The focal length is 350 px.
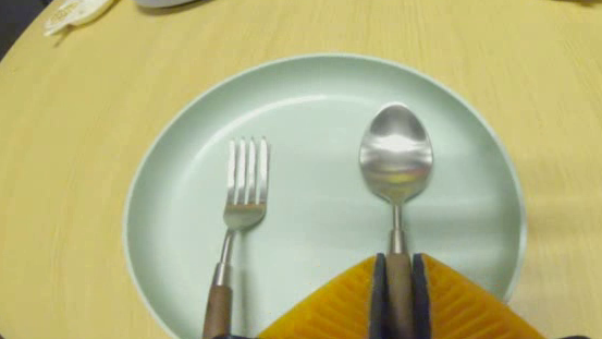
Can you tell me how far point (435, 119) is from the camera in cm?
18.1

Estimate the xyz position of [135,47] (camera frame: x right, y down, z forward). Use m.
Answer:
(-0.189, -0.132, 0.326)

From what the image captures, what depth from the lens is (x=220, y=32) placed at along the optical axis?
0.987ft

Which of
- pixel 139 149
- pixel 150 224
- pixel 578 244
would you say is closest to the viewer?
pixel 578 244

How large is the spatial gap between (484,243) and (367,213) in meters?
0.06

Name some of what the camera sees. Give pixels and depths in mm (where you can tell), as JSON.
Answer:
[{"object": "counter", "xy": [62, 145]}, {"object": "small packet", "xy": [85, 1]}, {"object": "pale green plate", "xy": [181, 167], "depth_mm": 208}, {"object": "fork", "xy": [237, 221], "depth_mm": 183}]

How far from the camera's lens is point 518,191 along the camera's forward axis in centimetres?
13.8

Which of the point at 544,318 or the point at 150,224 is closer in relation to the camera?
the point at 544,318

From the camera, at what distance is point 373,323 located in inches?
3.82

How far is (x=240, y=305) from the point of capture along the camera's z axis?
162 millimetres

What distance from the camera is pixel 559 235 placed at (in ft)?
0.46

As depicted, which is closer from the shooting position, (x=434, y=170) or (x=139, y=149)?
(x=434, y=170)

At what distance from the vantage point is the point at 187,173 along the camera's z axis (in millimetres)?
208

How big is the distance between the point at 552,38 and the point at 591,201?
16.8 centimetres

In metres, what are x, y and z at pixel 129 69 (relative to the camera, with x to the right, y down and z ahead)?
(-0.178, -0.098, 0.304)

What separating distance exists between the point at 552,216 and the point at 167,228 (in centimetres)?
21.0

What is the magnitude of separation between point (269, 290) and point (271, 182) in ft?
0.22

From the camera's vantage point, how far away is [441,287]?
11.4cm
